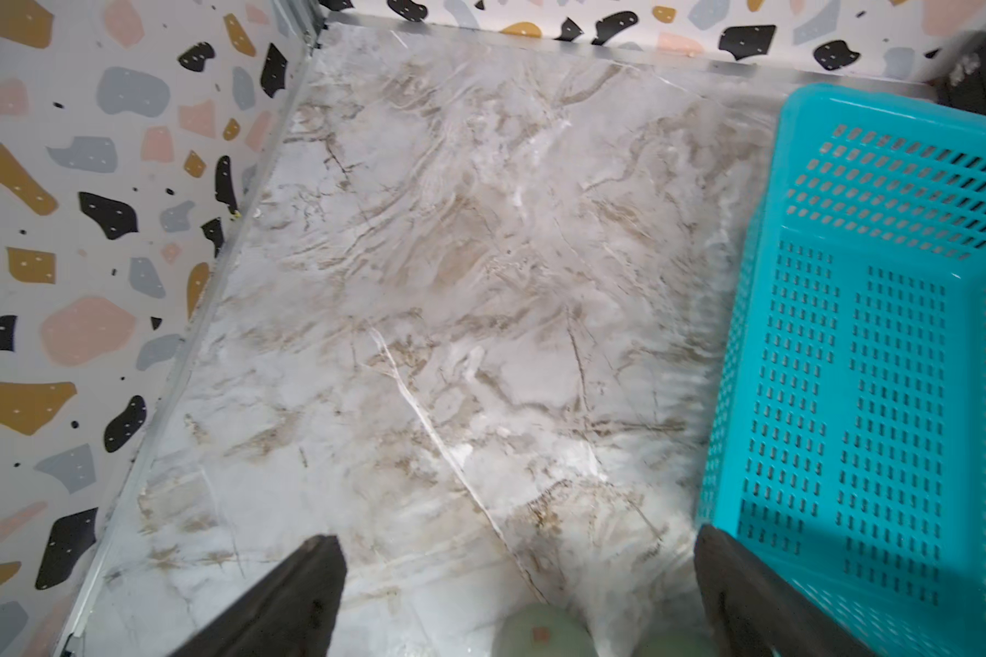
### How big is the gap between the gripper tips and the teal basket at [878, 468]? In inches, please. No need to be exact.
Around 14 in

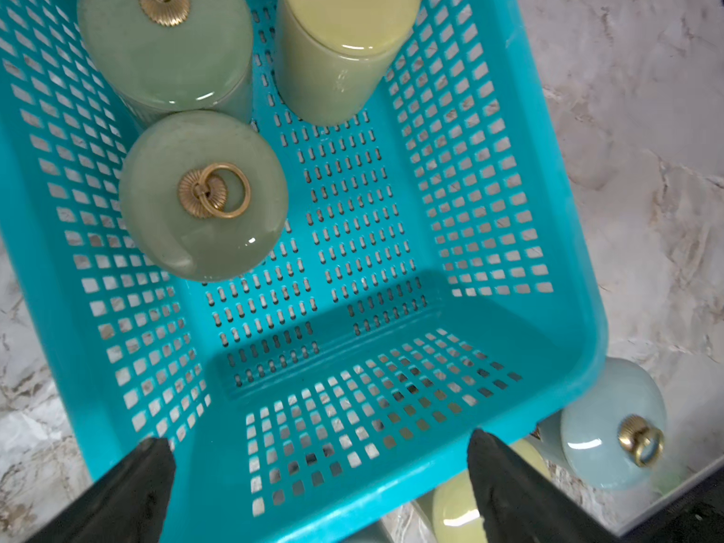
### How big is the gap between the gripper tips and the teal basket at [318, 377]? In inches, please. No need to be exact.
Around 6 in

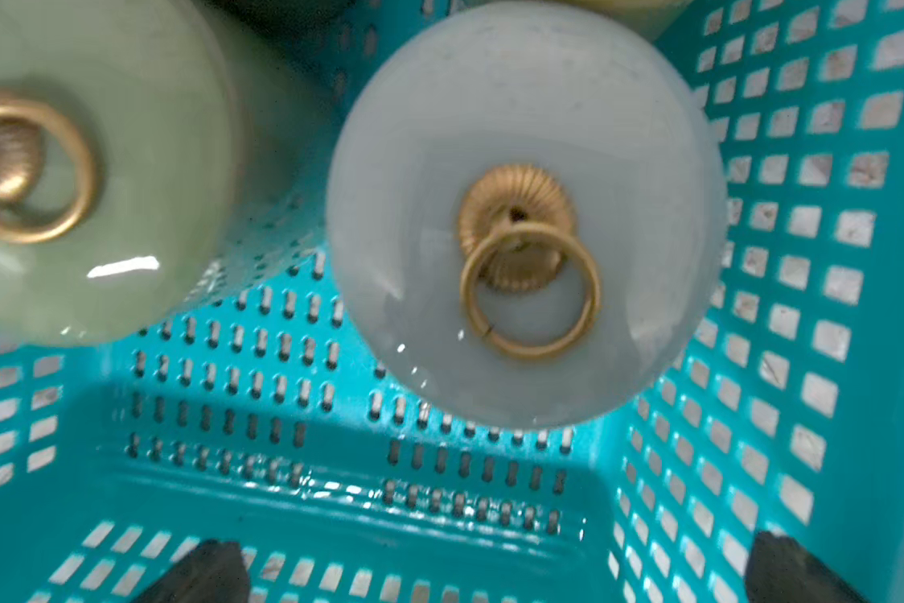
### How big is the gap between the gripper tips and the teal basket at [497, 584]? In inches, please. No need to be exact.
Around 4 in

